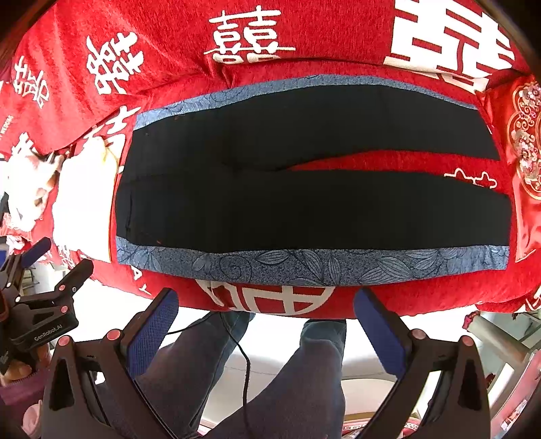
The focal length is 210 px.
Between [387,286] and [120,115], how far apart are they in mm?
795

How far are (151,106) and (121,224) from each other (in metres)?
0.315

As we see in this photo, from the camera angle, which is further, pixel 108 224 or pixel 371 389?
pixel 371 389

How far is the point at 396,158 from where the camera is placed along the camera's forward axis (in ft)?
0.881

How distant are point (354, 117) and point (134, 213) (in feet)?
1.428

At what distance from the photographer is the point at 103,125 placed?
0.474 meters

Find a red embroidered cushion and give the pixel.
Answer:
(527, 149)

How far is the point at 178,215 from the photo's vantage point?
1.088ft

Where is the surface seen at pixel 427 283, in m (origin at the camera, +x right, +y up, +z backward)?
(0.269, -0.090, -0.261)

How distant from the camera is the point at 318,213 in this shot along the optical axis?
280mm

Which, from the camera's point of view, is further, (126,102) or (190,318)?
(190,318)

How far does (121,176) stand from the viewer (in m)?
0.381

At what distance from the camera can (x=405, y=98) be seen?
261 millimetres

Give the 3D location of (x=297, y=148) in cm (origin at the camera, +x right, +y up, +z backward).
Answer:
(5.0, 12.6, -30.2)

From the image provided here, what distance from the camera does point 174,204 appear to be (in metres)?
0.334

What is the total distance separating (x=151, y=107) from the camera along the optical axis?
41.2 cm

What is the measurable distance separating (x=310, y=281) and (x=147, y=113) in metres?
0.508

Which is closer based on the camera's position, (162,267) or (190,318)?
(162,267)
